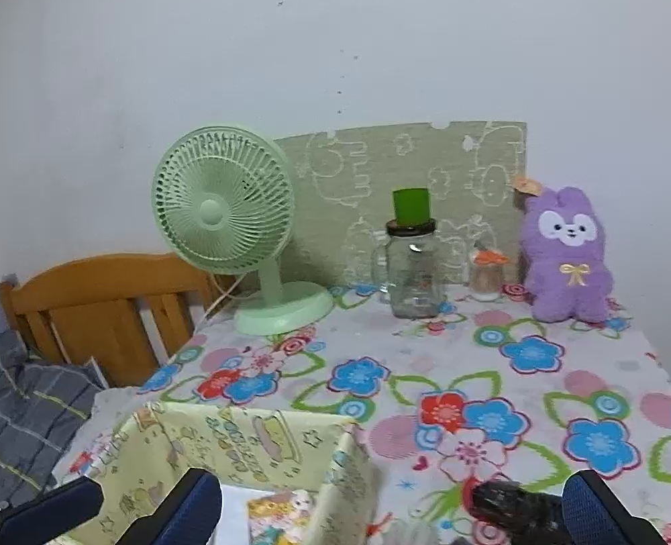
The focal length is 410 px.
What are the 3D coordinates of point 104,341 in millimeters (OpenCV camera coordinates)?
(-634, 155, 990)

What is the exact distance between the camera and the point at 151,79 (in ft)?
2.404

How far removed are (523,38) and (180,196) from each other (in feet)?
1.869

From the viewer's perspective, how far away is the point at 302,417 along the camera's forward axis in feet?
0.926

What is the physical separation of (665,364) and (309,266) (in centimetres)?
75.9

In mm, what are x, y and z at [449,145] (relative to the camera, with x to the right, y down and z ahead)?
(180, -215, 645)

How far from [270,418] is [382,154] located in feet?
1.688

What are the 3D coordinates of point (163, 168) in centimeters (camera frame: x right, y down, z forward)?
(-24.4, -15.5, 54.0)

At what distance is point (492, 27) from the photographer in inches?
21.70

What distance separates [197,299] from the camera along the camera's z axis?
884 mm

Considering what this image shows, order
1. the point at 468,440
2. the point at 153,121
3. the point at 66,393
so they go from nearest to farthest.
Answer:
the point at 468,440
the point at 153,121
the point at 66,393

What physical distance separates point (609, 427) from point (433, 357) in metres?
0.236

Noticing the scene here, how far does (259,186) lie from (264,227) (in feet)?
0.185

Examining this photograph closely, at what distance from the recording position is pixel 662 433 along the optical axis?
0.963ft

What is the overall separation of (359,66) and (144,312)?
72.5 centimetres

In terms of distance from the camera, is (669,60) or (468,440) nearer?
(468,440)

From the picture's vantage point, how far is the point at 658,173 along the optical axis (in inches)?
21.25

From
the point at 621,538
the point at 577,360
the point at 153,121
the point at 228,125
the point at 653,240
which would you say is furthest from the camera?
the point at 153,121

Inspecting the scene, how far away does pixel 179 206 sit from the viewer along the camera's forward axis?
547 millimetres

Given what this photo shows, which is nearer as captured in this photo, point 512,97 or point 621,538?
point 621,538

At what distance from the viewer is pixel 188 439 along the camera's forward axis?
324 millimetres

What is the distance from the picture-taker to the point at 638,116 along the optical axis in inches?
20.53
